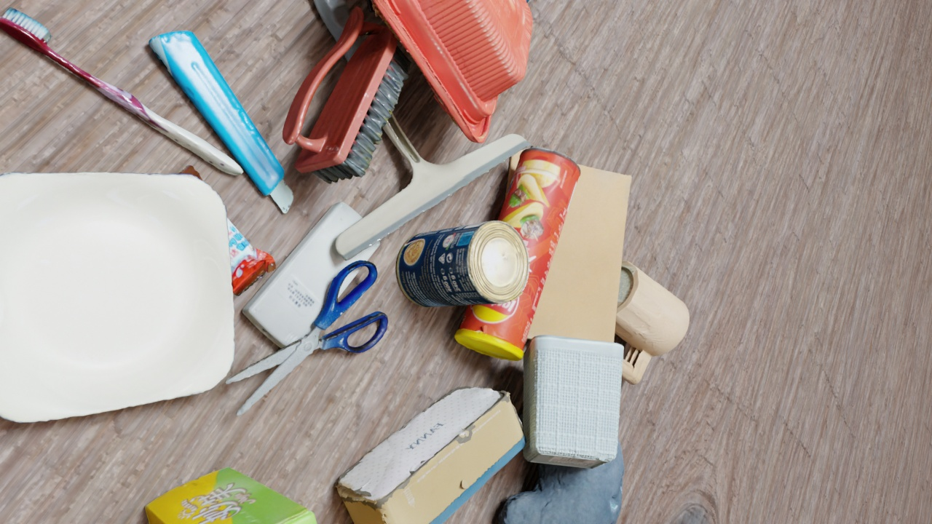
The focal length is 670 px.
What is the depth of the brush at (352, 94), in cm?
54.9
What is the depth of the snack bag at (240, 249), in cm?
52.4
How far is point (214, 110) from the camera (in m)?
0.534
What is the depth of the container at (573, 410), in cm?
65.9
